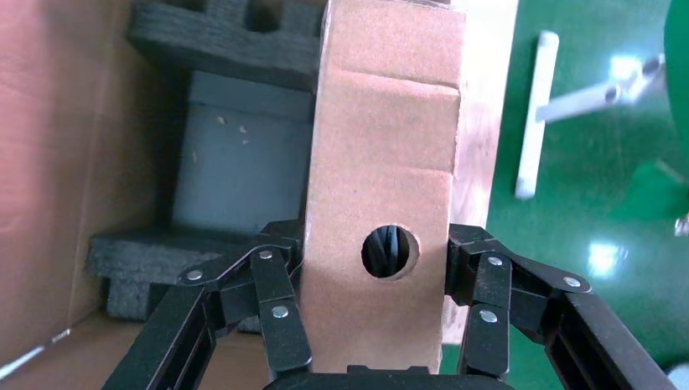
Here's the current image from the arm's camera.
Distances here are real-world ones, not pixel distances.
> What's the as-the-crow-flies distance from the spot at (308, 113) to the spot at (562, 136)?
98.0 cm
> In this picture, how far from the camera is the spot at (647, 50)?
115.9 cm
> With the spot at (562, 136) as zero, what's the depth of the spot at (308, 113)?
-63.9 cm
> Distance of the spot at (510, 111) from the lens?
112.0 cm
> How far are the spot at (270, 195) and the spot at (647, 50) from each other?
133.9 cm
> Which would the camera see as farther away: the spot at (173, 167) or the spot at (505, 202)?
The spot at (505, 202)
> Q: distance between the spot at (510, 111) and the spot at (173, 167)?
99.4 cm
